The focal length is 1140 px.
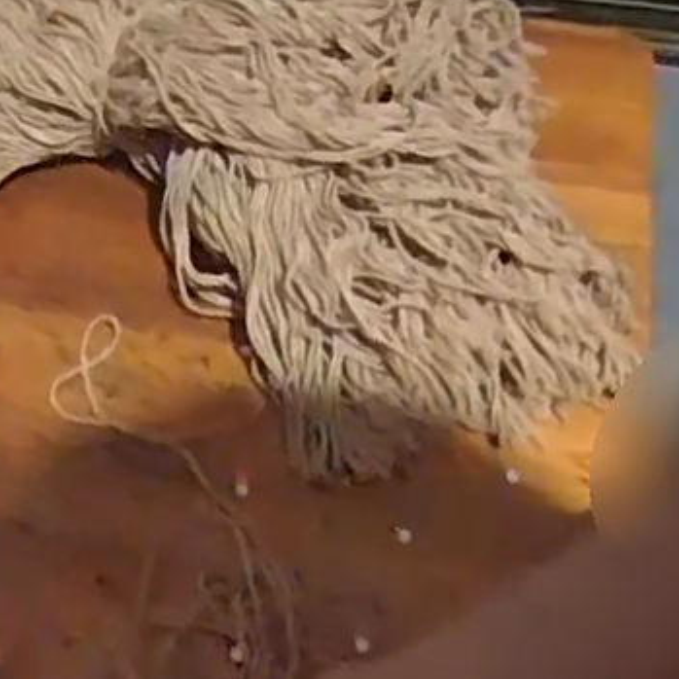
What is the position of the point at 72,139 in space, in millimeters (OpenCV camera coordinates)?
(-128, -95, 532)

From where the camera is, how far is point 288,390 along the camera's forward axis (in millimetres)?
469

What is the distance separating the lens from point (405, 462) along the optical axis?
461 millimetres

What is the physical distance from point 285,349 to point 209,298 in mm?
57

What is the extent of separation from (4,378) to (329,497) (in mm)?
149

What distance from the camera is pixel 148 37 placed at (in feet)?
1.613

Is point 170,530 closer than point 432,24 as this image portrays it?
Yes

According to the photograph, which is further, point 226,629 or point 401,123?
point 401,123

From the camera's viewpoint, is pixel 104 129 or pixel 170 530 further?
pixel 104 129

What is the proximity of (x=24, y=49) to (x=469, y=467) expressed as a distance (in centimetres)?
27.8

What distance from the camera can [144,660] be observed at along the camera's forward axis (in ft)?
1.369

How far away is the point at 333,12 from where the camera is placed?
49.6 centimetres

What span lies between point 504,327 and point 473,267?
27 mm

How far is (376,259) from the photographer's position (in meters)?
0.463

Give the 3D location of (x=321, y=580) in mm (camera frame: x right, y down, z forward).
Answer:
(-8, 87, 439)

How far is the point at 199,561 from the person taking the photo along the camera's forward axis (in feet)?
1.452

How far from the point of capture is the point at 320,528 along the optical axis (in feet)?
1.477

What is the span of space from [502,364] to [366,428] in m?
0.062

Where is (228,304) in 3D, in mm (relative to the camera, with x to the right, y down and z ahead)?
(-49, -16, 510)

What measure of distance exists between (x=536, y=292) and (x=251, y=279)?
0.116 meters

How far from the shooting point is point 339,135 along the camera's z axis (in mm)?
483
